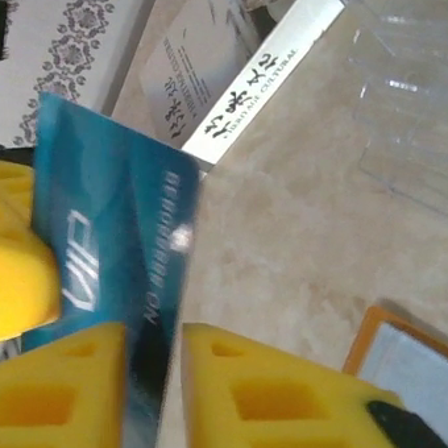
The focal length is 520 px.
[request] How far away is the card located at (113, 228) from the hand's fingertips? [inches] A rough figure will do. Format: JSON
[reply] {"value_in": 1}
